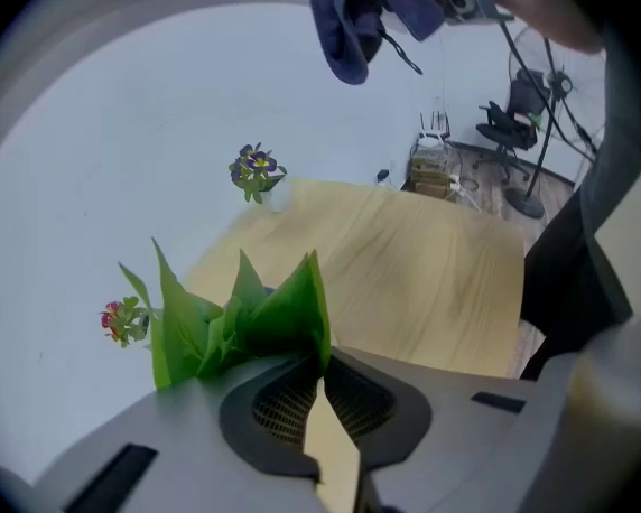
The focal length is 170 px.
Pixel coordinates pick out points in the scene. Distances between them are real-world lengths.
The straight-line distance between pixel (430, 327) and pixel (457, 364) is 5.6 cm.
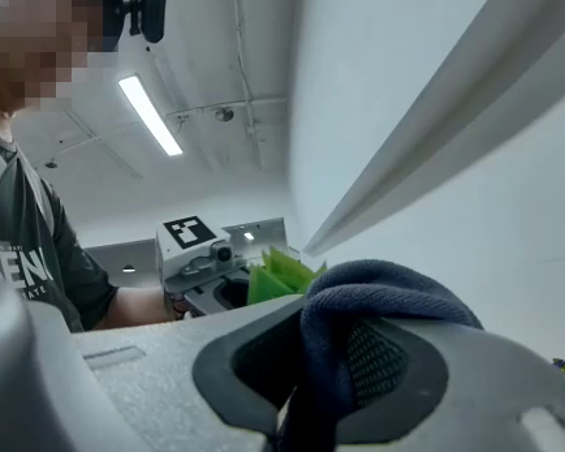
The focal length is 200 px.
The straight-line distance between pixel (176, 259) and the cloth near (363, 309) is 21.2 cm.
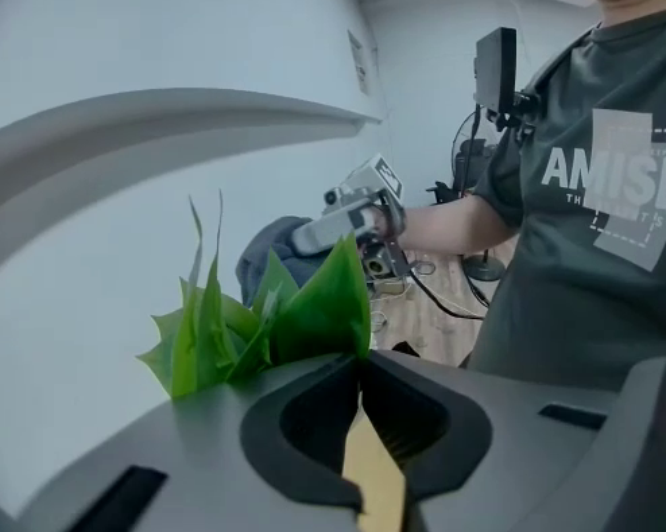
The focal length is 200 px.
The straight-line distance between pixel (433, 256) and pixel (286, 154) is 172.4 cm.
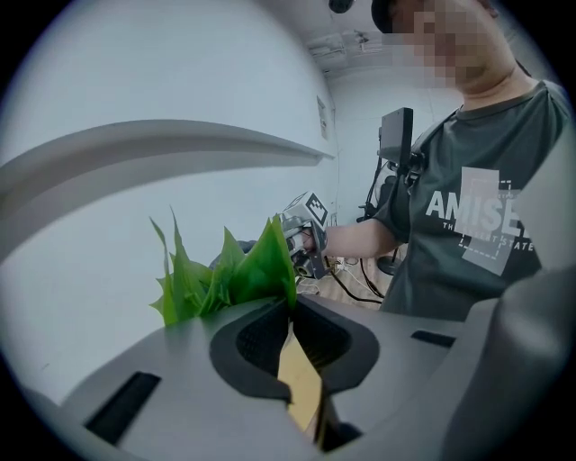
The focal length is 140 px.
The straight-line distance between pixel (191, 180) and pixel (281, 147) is 78.7 cm.
